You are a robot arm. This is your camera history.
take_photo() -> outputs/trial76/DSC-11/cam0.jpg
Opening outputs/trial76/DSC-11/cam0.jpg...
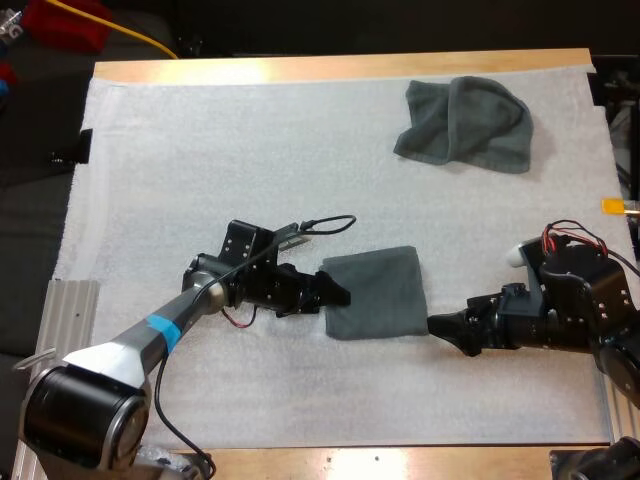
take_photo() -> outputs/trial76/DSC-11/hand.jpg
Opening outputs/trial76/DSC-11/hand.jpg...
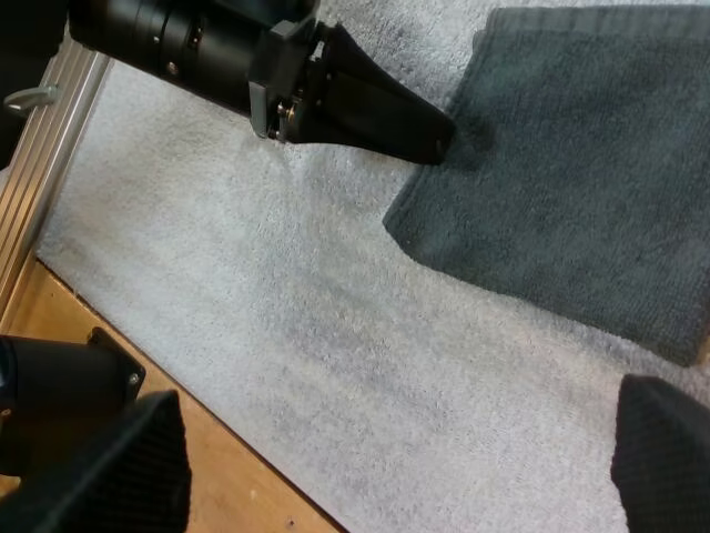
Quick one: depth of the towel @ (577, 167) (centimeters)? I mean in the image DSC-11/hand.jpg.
33.8 cm

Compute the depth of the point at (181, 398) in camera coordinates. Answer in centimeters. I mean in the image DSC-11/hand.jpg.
47.3 cm

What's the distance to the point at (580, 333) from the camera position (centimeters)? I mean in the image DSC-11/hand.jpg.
32.2 cm

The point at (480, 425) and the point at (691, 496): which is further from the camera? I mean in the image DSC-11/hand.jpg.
the point at (480, 425)

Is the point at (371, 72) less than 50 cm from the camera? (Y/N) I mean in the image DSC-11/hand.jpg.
Y

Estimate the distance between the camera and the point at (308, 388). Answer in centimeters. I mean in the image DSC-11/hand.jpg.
41.2 cm

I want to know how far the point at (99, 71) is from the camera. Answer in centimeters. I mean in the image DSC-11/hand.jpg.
61.2 cm

